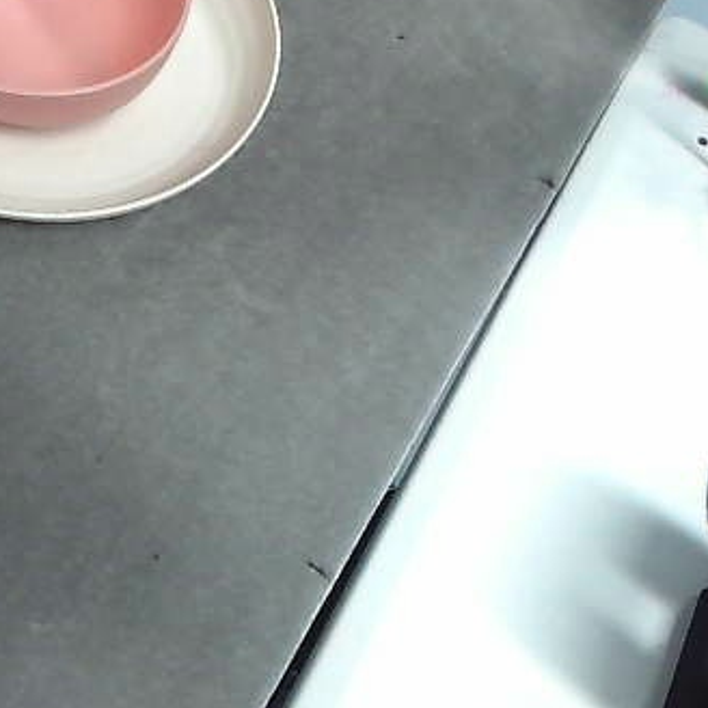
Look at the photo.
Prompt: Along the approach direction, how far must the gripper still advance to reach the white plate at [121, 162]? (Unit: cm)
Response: 30.0

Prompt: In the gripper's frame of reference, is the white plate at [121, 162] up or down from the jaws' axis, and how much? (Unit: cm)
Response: 4.3 down

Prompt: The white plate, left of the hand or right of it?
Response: left

